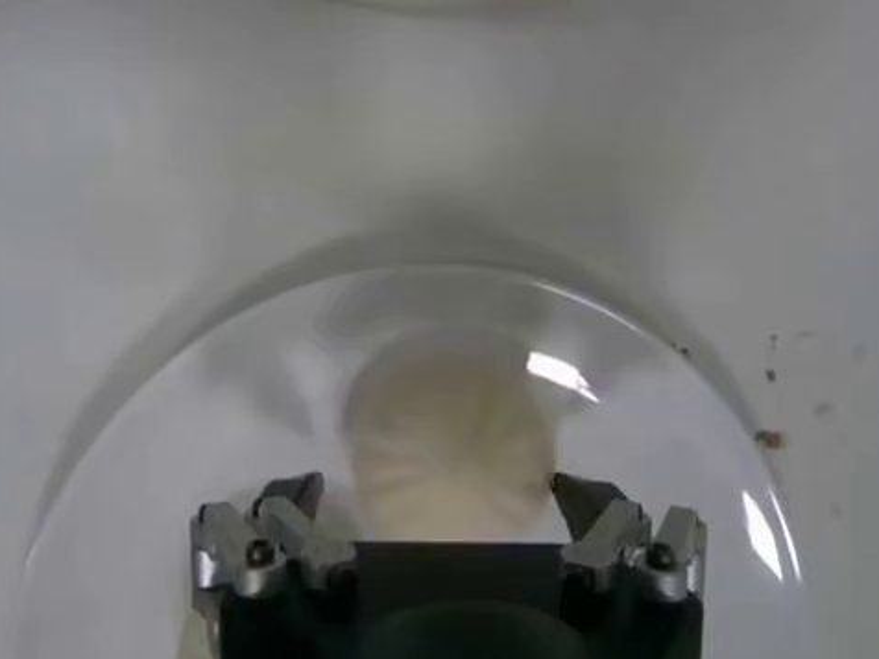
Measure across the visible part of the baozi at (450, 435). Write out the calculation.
Actual size ≈ 8.8 cm
Edge pixels: (344, 435), (554, 435)
Apparent size = 554 - 344 = 210 px
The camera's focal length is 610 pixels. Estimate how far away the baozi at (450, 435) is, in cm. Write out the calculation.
Depth = focal length * actual size / apparent size = 610 * 8.8 / 210 = 25.6 cm
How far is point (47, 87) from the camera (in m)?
0.24
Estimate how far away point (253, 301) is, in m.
0.25
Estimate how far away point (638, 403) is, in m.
0.26
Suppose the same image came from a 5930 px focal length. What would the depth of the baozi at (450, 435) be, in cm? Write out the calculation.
Depth = focal length * actual size / apparent size = 5930 * 8.8 / 210 = 248.5 cm
